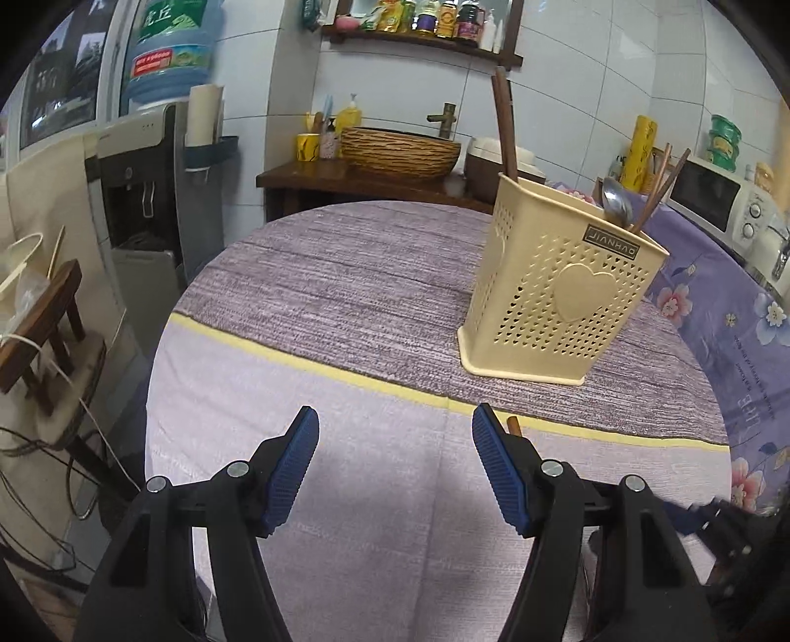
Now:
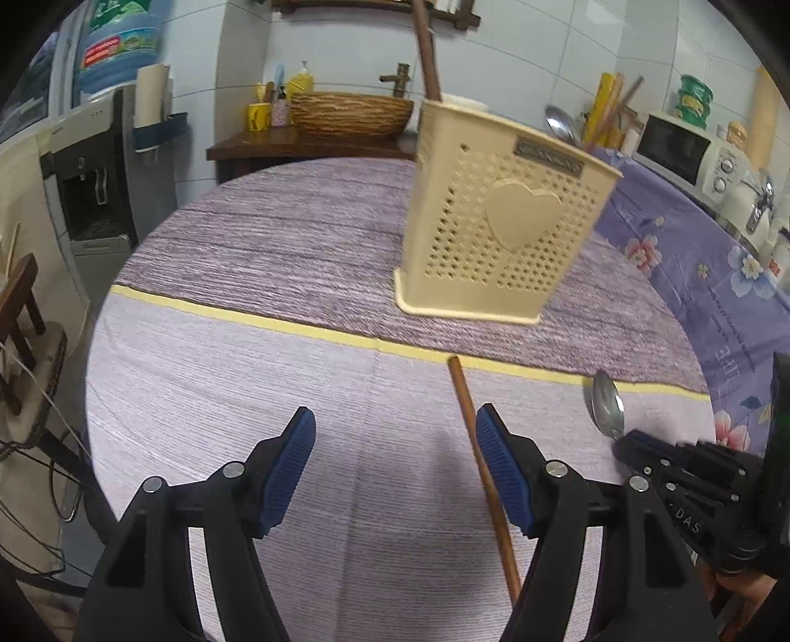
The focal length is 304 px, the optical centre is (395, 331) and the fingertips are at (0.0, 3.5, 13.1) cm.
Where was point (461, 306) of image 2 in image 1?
[519, 369]
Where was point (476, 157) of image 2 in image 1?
[552, 242]
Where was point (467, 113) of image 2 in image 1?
[547, 201]
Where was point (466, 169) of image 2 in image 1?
[542, 253]
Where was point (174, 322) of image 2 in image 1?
[244, 363]
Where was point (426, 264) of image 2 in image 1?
[496, 333]
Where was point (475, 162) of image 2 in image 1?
[550, 247]
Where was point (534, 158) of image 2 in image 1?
[600, 243]
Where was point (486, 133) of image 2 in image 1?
[562, 221]
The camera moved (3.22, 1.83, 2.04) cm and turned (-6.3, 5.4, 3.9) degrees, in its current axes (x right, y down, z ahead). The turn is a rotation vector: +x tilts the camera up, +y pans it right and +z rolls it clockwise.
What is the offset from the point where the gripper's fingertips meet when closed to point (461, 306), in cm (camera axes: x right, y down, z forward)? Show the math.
Match in image 1: (519, 369)
Lens distortion: too large to triangulate
Depth ≈ 23.6 cm
Right of the camera = (x - centre x) · depth / focal length = (461 - 395) · 23.6 / 304 = 5.1 cm
Down from the camera = (y - centre y) · depth / focal length = (306 - 331) · 23.6 / 304 = -1.9 cm
From the fingertips = (right, down, depth) - fingertips = (5.1, -1.9, 23.6) - (0.0, 3.5, 13.1) = (5.1, -5.4, 10.5) cm
If I closed now, would that point be between the fingertips? no
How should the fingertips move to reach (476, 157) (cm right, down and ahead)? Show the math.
Match in image 1: (552, 242)
Lens distortion: too large to triangulate
Depth ≈ 14.7 cm
Right of the camera ≈ 4.6 cm
Down from the camera ≈ -9.9 cm
From the fingertips = (right, down, depth) - fingertips = (4.6, -9.9, 14.7) - (0.0, 3.5, 13.1) = (4.6, -13.4, 1.6) cm
If I closed now, would that point be between the fingertips? no
